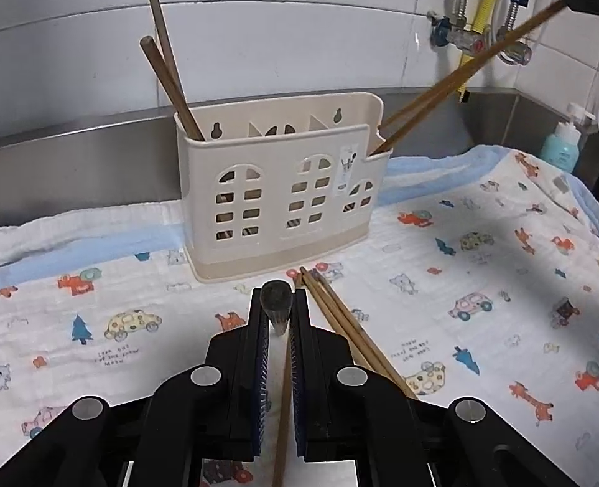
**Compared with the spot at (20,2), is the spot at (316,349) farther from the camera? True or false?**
false

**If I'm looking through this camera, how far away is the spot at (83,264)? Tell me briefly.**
Looks like 330 mm.

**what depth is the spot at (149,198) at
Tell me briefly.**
387 mm, roughly.

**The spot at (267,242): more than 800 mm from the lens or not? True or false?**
false

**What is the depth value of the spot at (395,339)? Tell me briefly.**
Depth: 316 mm.

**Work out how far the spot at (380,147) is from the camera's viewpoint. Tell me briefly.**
Close to 342 mm.

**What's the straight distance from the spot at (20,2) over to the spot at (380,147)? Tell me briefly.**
363 mm or so.

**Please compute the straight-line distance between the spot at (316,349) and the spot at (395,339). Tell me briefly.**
Close to 240 mm.

